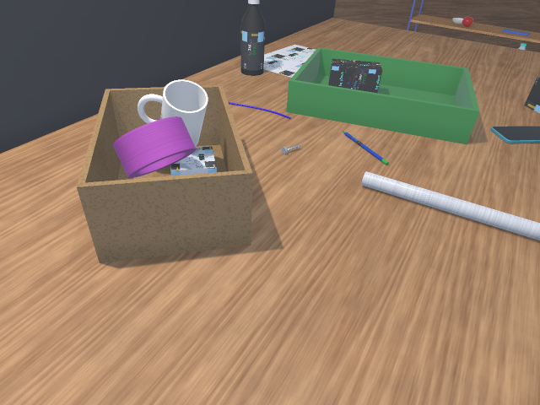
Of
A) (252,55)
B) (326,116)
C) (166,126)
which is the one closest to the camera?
(166,126)

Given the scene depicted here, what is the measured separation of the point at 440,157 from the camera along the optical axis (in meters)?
0.780

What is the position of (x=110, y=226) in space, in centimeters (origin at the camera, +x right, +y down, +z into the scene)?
(-19.5, 2.9, 47.8)

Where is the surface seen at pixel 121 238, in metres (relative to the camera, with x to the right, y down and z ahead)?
(-0.186, 0.045, 0.492)

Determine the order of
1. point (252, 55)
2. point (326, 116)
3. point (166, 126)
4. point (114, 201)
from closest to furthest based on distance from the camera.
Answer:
point (114, 201)
point (166, 126)
point (326, 116)
point (252, 55)

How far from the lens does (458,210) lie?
2.014 ft

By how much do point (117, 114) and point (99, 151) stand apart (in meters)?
0.184

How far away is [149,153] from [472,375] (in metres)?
0.452

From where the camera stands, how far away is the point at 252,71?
1.105m

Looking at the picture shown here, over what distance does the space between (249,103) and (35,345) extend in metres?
0.697

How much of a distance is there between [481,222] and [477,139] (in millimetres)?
319

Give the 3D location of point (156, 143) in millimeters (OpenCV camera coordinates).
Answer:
(-148, -76, 510)

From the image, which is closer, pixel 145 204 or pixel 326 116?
pixel 145 204

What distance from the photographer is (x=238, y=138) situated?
54.7 centimetres

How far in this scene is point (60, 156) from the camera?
2.344ft

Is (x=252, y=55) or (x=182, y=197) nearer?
(x=182, y=197)

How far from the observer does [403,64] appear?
1051mm

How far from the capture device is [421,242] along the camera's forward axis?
571 mm

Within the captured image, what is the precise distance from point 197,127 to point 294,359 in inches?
15.20

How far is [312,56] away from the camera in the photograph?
1031 millimetres

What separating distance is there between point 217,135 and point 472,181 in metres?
0.483

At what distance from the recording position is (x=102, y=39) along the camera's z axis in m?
0.814
